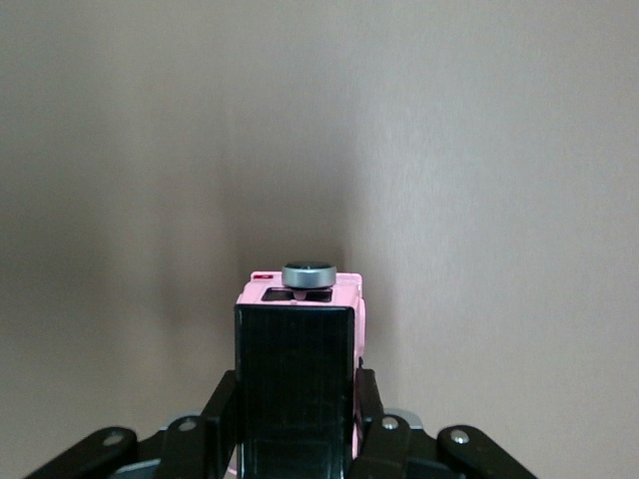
(1) What's the distance from my viewpoint to the round grey knob at x=309, y=274?
Solution: roughly 139 mm
